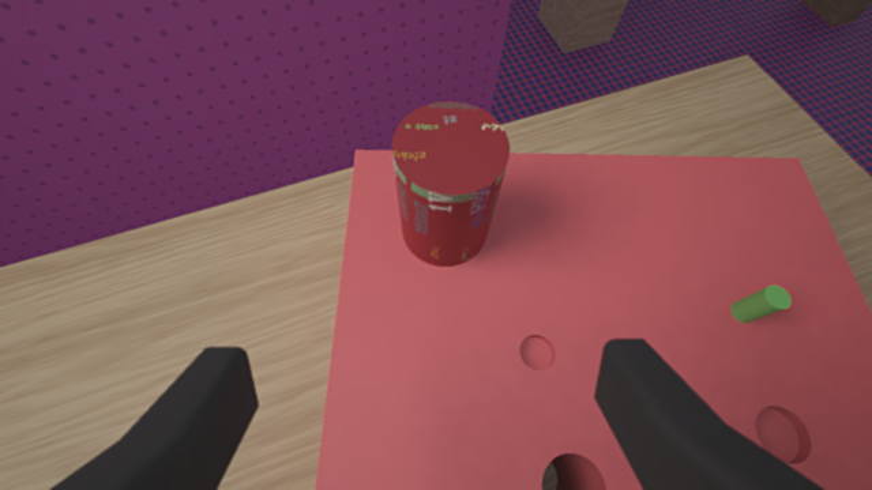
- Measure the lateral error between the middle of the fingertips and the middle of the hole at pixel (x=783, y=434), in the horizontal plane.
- 11.8 centimeters
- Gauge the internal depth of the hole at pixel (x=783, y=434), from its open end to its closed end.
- 0.5 centimeters
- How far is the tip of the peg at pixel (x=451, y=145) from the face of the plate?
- 5.1 centimeters
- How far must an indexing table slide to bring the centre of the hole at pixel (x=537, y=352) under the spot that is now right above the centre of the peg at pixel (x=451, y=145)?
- 6.0 centimeters
